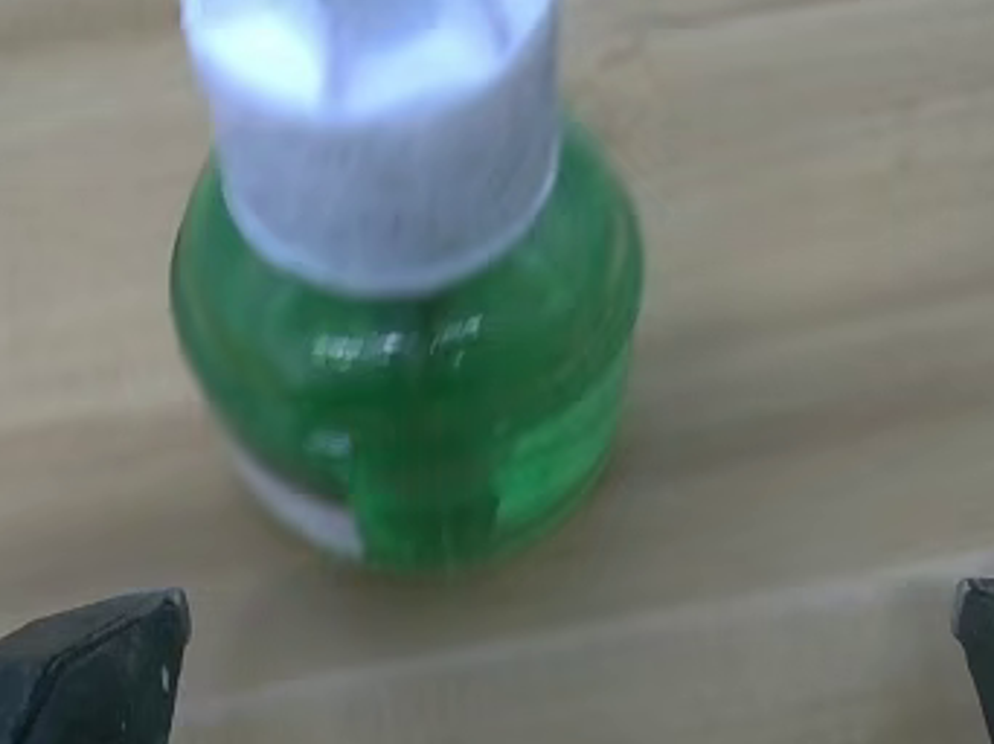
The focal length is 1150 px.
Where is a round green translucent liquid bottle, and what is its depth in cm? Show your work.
Location: (425, 431)
Opposite edges: (202, 381), (632, 332)
Apparent size = sqrt((632 - 202)**2 + (381 - 332)**2) = 433 px
Actual size ~ 3.6 cm
Depth = focal length * actual size / apparent size = 1150 * 3.6 / 433 = 9.6 cm
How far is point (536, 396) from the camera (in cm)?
9.2
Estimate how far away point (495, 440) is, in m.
0.094
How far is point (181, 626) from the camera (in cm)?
9.4
